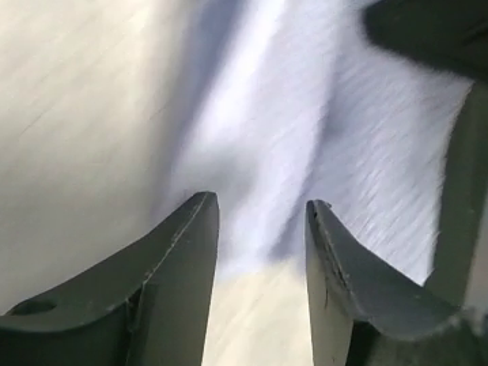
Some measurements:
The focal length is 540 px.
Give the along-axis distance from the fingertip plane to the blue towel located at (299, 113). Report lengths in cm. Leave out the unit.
5.6
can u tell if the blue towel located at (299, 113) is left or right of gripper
right
